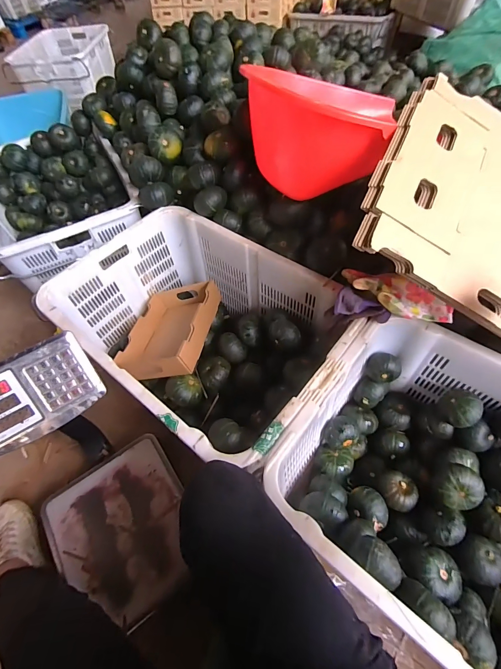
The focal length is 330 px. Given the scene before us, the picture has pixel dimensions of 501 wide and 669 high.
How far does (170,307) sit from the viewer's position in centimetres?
102.9

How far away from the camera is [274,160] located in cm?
74.3

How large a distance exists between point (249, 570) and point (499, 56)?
194.9 cm

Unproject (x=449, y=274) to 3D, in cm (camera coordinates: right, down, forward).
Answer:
(31.1, -9.4, 51.2)

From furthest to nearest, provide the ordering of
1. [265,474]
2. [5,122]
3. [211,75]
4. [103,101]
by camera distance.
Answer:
1. [5,122]
2. [103,101]
3. [211,75]
4. [265,474]

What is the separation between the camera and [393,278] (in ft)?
2.122

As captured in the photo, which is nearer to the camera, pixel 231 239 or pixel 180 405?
pixel 180 405

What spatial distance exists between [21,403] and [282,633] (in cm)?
56.7

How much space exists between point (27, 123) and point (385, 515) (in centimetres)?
197.6

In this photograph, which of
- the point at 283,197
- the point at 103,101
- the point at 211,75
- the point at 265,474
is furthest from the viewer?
the point at 103,101

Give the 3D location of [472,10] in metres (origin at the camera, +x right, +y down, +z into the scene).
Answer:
(0.984, -1.433, 1.448)

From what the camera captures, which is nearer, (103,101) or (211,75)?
(211,75)

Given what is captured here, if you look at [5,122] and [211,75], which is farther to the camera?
[5,122]

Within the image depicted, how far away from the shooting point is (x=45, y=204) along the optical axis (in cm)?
116.0

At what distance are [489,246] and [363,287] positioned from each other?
204 millimetres

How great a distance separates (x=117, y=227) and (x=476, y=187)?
2.911 feet

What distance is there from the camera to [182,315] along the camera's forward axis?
1045 mm

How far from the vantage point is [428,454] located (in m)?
0.723

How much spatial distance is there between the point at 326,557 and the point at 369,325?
412 mm

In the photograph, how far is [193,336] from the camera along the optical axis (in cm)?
81.5

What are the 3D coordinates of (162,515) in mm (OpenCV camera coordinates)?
(-194, 399, 720)

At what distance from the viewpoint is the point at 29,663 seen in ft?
1.439

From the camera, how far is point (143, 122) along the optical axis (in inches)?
37.91
